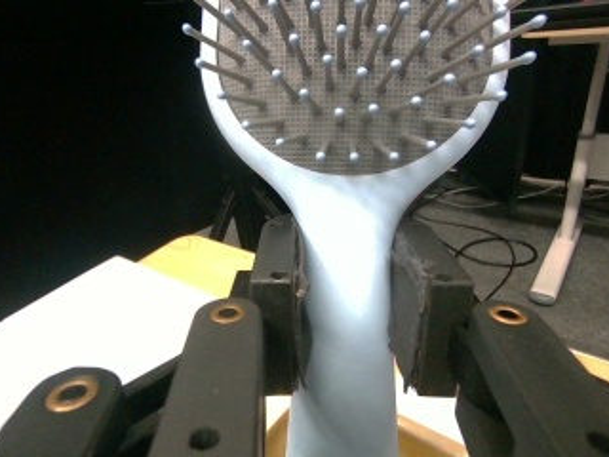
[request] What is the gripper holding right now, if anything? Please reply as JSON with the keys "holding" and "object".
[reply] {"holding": true, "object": "hairbrush"}
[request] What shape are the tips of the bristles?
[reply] The bristles end in small, rounded, ball-like tips.
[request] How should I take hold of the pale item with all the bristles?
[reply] By its smooth handle, avoiding the bristles.
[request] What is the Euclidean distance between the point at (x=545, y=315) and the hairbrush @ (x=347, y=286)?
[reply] 1.307 m.
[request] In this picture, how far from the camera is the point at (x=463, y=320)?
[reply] 0.072 m.
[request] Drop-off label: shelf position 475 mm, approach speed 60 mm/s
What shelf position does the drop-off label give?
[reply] The label gives a shelf position of 475 mm.
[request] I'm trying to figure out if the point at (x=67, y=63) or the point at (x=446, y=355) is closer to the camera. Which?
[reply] The point at (x=446, y=355).
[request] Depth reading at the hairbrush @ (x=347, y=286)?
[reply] 0.089 m.
